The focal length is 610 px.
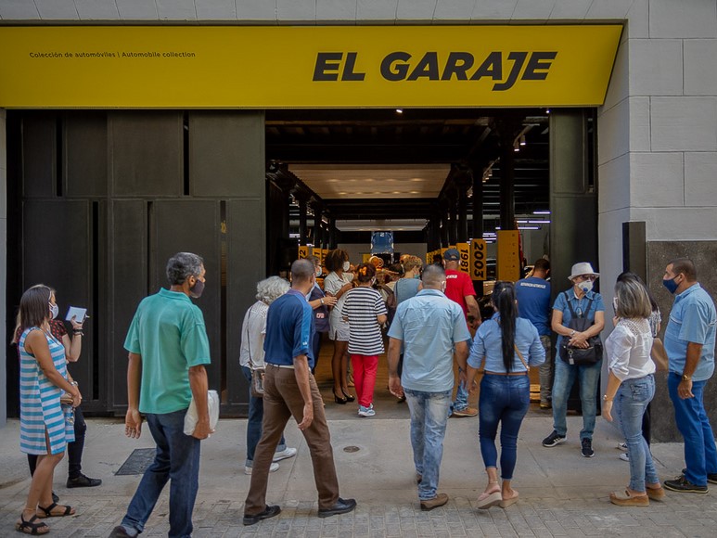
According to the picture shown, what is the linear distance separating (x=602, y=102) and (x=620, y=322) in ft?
11.4

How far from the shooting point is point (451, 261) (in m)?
7.89

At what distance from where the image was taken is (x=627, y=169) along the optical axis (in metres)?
6.54

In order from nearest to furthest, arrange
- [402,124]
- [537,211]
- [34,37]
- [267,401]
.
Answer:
[267,401], [34,37], [402,124], [537,211]

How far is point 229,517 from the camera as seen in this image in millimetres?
4633

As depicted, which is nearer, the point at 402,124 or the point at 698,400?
the point at 698,400

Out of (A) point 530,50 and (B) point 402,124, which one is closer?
(A) point 530,50

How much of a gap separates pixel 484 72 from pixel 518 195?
59.3ft

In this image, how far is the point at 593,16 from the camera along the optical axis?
21.7ft

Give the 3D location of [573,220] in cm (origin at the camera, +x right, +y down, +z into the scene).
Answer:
(259, -59, 744)

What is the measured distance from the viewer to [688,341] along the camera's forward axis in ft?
16.5

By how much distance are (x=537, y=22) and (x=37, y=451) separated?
249 inches

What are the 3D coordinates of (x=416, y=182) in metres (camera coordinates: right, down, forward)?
(1.80, -2.72, 19.28)

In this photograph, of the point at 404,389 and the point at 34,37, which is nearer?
the point at 404,389

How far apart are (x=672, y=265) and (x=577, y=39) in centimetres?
296

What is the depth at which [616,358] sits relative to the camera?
183 inches

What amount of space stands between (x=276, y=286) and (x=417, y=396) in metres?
1.52

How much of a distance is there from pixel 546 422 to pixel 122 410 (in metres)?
4.95

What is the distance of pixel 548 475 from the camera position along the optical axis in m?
5.45

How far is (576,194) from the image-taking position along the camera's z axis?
24.4 feet

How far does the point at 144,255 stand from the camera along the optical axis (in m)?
7.24

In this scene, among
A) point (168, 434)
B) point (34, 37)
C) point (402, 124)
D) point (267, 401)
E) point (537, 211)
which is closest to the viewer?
point (168, 434)

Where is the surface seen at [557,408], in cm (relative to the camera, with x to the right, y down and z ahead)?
(199, 139, 616)
